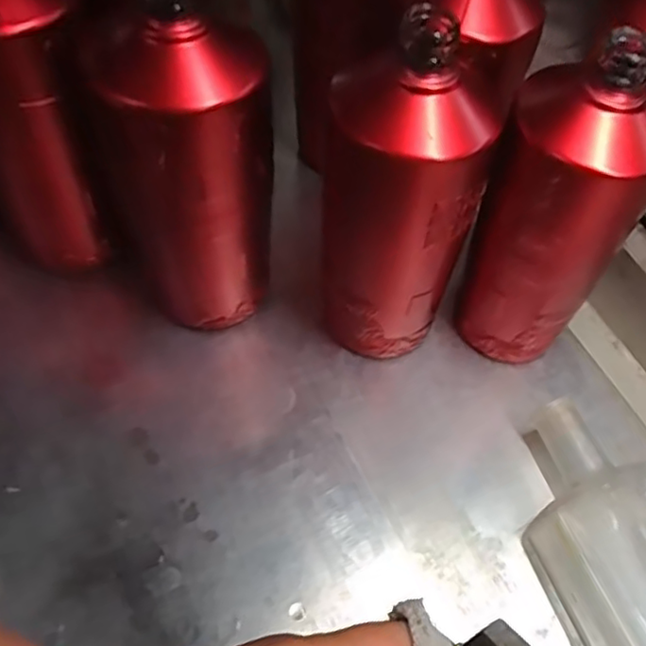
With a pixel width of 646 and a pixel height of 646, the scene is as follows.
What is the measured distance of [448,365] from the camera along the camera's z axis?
1.372 ft

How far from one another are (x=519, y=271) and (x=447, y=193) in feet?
0.29

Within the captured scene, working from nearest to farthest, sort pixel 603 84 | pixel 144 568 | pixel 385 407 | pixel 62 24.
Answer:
pixel 603 84, pixel 62 24, pixel 144 568, pixel 385 407

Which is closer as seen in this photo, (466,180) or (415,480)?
(466,180)

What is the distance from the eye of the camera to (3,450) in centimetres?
38.1

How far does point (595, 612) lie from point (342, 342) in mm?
207

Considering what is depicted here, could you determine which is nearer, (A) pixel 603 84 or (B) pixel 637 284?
(A) pixel 603 84

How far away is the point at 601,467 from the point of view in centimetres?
33.9

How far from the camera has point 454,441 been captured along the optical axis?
0.39 m

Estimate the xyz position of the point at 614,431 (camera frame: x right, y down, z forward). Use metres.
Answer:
(0.192, 0.071, 0.400)

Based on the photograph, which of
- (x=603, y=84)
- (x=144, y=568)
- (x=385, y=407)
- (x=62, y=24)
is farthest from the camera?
(x=385, y=407)

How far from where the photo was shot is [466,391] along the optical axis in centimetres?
40.7

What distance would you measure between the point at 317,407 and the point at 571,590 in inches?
6.91

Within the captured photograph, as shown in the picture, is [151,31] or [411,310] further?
[411,310]

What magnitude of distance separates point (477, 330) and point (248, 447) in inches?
6.36

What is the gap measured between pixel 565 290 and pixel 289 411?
0.18 m

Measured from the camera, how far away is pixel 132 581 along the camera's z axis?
1.118 feet

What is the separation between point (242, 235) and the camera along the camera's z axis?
35.2cm

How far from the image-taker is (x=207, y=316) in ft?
1.34

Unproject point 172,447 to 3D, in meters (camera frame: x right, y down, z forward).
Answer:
(-0.084, 0.072, 0.383)

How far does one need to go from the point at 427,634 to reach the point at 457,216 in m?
0.18

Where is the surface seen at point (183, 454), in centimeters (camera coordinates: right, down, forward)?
(-7.7, 7.6, 38.1)

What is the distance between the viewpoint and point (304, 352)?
421 mm
